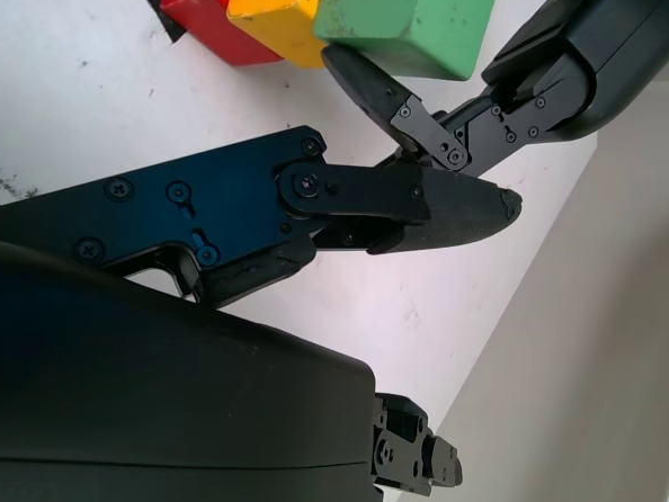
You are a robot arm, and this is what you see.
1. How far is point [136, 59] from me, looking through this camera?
Close to 21.8cm.
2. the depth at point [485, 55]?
Roughly 47.3cm from the viewpoint.
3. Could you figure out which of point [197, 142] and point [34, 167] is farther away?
Looks like point [197, 142].
